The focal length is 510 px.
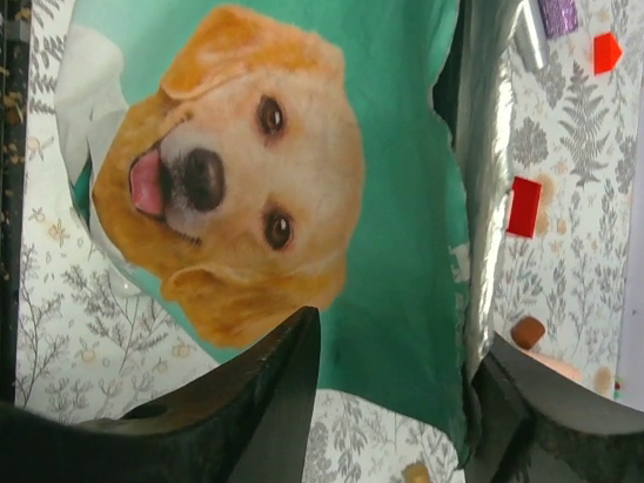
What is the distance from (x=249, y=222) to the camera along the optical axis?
180 mm

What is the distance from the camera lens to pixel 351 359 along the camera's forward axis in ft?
0.546

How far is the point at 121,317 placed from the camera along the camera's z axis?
41.7 centimetres

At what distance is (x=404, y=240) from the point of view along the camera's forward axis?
0.467 feet

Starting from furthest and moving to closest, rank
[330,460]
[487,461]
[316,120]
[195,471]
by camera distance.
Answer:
[330,460], [316,120], [487,461], [195,471]

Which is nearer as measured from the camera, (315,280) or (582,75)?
(315,280)

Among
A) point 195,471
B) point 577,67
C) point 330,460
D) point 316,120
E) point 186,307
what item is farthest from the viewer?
point 577,67

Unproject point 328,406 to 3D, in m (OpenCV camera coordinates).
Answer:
(0.007, 0.160, 0.493)

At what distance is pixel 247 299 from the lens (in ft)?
0.591

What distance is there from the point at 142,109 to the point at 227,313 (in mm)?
85

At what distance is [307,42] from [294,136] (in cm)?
3.0

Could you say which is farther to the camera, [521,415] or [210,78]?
[210,78]

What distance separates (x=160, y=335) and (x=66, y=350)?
0.066 meters

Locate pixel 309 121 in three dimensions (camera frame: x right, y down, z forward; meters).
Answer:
(-0.004, -0.039, 0.167)

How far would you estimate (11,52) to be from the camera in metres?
0.383

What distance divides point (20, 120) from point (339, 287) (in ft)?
1.063

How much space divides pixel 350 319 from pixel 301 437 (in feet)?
0.174

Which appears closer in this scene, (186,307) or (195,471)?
(195,471)

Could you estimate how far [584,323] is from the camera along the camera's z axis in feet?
2.106

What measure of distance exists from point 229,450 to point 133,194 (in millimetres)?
156

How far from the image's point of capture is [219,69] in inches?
7.17

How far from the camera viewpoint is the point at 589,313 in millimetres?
644

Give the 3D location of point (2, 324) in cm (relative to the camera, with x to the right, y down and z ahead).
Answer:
(-22.5, 6.0, 38.7)
